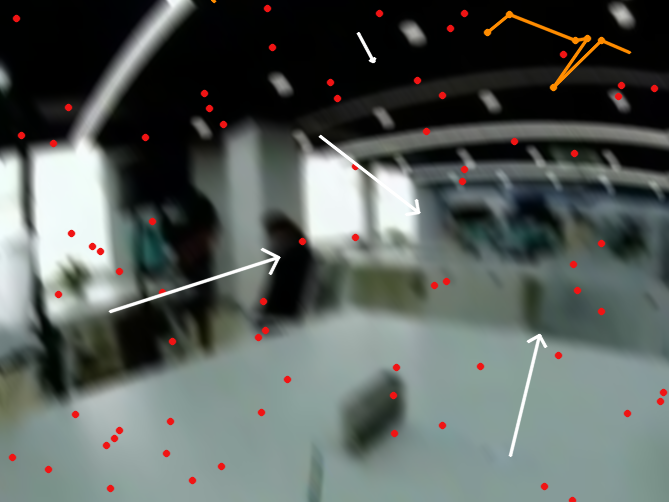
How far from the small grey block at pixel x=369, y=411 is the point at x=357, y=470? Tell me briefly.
About 7.7 cm, straight-line.
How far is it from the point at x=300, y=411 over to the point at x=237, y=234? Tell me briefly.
416.0 cm or so.
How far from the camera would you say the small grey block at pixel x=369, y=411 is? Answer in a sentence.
I'd say 40.9 cm.
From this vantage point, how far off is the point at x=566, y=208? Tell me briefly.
Approximately 473.0 cm.
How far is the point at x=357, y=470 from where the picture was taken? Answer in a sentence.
That's 36.0 cm.
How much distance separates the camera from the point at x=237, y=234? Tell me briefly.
About 447.7 cm from the camera.
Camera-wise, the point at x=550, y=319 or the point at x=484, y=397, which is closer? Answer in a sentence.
The point at x=484, y=397 is the nearer one.
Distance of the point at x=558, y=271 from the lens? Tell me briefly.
Looks like 133.7 cm.
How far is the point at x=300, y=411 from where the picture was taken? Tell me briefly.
About 51.4 cm from the camera.
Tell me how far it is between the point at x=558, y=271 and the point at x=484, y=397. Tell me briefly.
Just about 109.4 cm.
